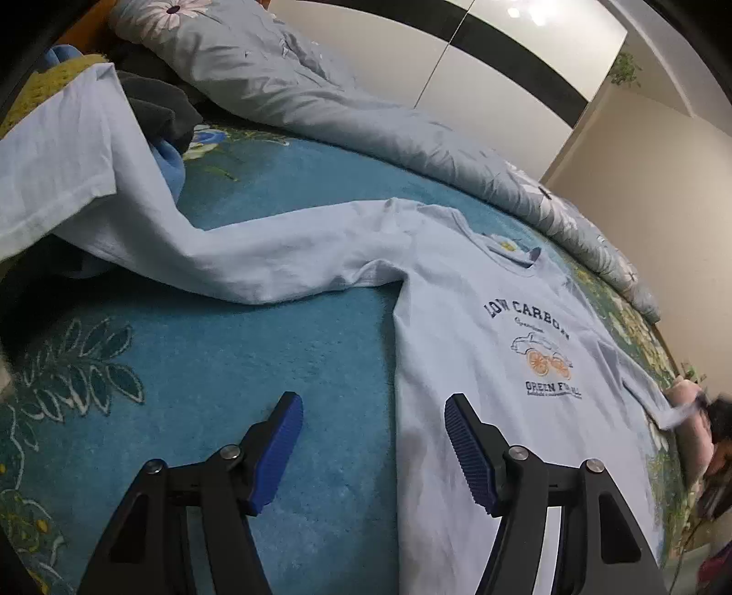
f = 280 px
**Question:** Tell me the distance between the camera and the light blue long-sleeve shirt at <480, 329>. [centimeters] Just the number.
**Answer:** 21.2

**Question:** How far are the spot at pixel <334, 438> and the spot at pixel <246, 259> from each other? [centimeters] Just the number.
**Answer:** 10.1

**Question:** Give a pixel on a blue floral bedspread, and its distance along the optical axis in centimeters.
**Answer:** <256, 348>, 13.8 centimetres

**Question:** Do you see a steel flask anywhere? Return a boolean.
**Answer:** false

